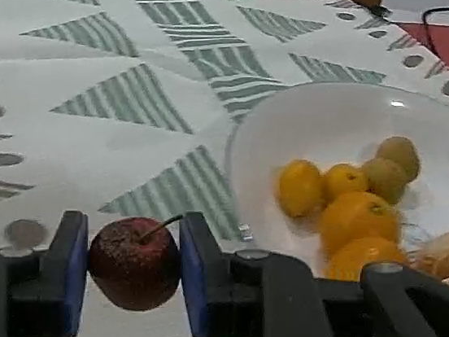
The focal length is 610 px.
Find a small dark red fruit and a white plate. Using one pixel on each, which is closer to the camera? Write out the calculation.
Small dark red fruit: pixel (131, 253), depth ≈ 12.6 cm
White plate: pixel (329, 124), depth ≈ 33.0 cm
Comparison: 12.6 < 33.0
Answer: small dark red fruit
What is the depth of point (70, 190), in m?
0.281
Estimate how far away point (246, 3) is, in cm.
51.9
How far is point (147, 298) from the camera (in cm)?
12.5
